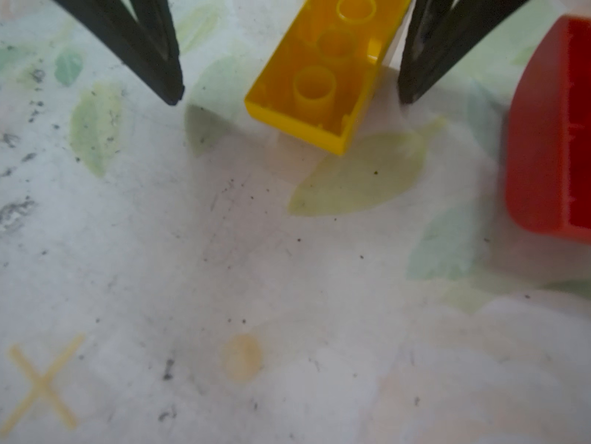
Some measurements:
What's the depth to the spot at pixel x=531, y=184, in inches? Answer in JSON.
{"value_in": 2.8}
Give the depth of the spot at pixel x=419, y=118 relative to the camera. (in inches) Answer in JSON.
{"value_in": 3.7}
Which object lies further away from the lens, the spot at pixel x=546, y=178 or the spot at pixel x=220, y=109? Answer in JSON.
{"value": "spot at pixel x=220, y=109"}
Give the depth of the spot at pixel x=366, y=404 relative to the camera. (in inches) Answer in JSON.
{"value_in": 2.7}
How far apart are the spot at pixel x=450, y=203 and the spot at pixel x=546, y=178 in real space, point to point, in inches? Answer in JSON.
{"value_in": 0.9}
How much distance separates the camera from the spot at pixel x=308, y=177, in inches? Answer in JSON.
{"value_in": 3.5}
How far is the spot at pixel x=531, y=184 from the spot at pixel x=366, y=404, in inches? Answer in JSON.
{"value_in": 2.8}
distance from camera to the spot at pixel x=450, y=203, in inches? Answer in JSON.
{"value_in": 3.3}
